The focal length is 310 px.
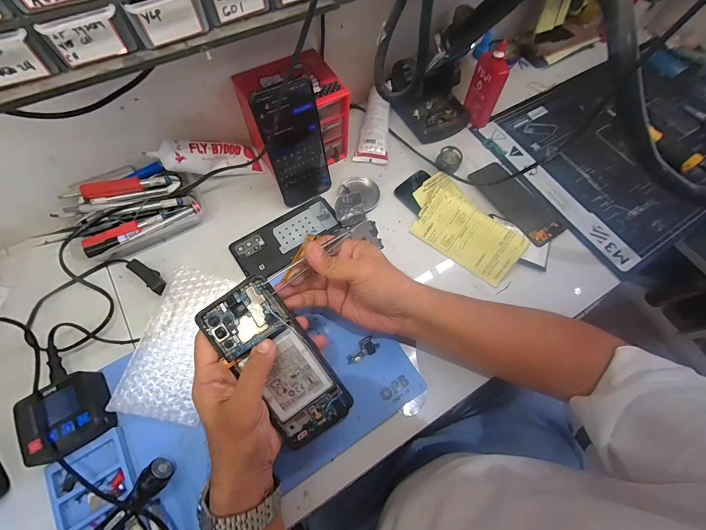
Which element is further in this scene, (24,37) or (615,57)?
(615,57)

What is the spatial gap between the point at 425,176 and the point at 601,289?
0.296 metres

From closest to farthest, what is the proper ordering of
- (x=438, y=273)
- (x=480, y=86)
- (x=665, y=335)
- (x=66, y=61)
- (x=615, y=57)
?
(x=66, y=61) → (x=615, y=57) → (x=438, y=273) → (x=480, y=86) → (x=665, y=335)

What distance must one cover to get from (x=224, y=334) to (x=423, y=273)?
27.1 cm

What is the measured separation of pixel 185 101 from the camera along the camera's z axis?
408 millimetres

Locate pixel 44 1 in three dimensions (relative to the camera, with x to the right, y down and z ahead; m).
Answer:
(-0.193, -0.165, 0.196)

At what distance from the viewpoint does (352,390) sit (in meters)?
0.364

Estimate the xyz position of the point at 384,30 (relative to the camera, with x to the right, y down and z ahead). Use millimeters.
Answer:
(14, -104, 138)

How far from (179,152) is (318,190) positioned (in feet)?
0.627

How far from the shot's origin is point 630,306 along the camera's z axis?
1.215 meters

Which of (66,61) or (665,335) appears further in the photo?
(665,335)

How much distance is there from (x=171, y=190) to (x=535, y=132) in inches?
23.93

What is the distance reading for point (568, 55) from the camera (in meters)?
0.589

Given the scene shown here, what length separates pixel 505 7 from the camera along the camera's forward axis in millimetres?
361

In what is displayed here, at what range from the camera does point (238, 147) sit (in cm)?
46.9

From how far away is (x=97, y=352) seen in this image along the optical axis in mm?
378

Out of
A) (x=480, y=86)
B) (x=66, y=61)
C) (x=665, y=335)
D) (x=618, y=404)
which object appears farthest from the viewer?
(x=665, y=335)

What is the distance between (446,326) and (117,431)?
36.5cm

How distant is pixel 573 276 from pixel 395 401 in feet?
1.014

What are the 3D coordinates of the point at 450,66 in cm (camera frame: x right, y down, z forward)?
(15.9, -32.4, 50.9)

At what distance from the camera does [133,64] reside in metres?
0.240

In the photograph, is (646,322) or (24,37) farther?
(646,322)

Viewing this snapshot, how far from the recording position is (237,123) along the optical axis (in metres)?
0.465
